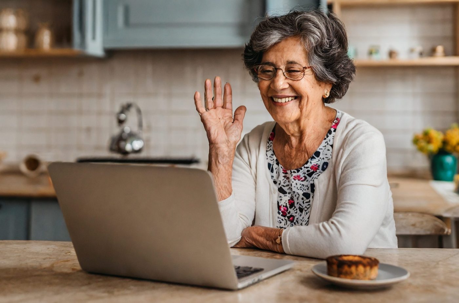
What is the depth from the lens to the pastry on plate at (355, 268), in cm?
84.5
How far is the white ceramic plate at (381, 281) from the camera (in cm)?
83.9
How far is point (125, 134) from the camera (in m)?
2.850
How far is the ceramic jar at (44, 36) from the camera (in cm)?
299.8
